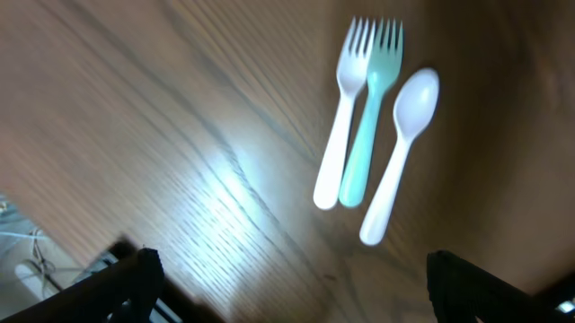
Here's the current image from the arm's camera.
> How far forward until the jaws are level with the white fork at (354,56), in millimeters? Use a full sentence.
Along the tool axis, the white fork at (354,56) sits beyond the tool tip by 179 mm.
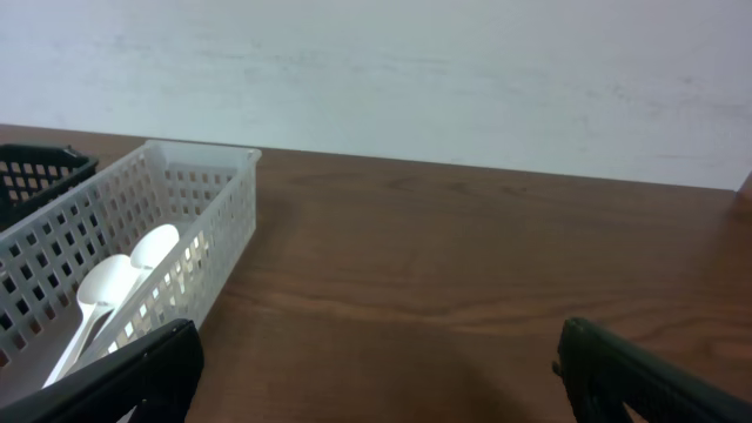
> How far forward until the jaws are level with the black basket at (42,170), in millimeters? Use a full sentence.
Along the tool axis, the black basket at (42,170) sits beyond the tool tip by 283 mm.
